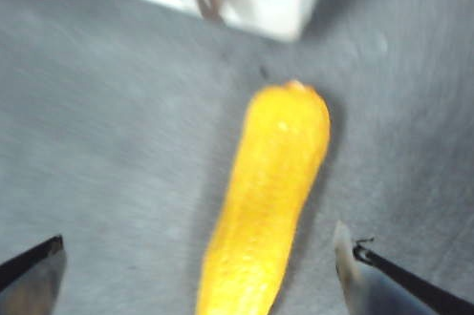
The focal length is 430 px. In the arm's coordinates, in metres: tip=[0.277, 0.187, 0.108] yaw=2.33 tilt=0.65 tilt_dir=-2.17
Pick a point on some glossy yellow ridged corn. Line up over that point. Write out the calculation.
Glossy yellow ridged corn: at (285, 137)
Where the gripper would land: (224, 257)
Error right in the picture ≈ 0.028 m
Error up in the picture ≈ 0.053 m
Picture right, in the arm's axes = (cos(yaw), sin(yaw)) = (cos(2.33), sin(2.33)) = (-0.688, 0.725)
Picture up, in the arm's axes = (-sin(yaw), cos(yaw)) = (-0.725, -0.688)
Move = error right · picture right + error up · picture up = 0.028 · (-0.688, 0.725) + 0.053 · (-0.725, -0.688) = (-0.058, -0.016) m
Target = tip + move = (0.277, 0.187) + (-0.058, -0.016) = (0.219, 0.171) m
Length of the move = √((-0.058)² + (-0.016)²) = 0.060 m
Lined up before moving (within 0.02 m)? 0.060 ≥ 0.02, so no
